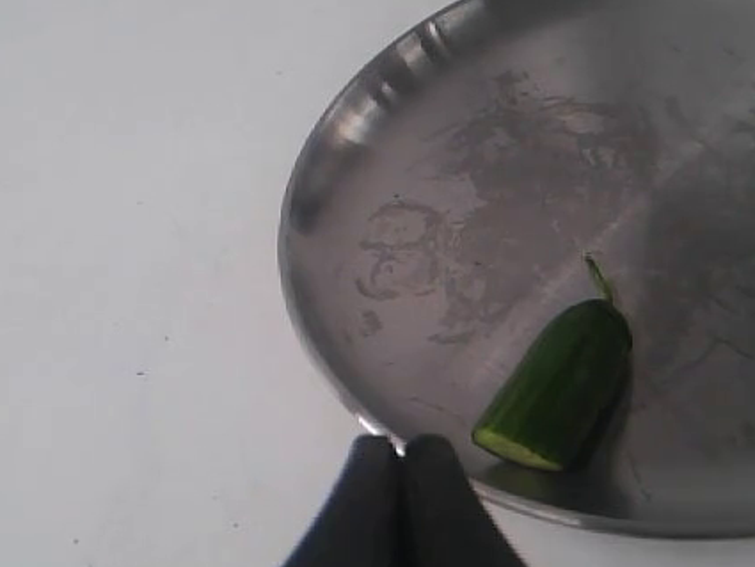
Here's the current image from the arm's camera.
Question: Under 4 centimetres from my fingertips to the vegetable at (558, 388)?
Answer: nope

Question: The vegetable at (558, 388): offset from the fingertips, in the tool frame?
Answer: right 3.8 centimetres, down 2.8 centimetres and forward 8.4 centimetres

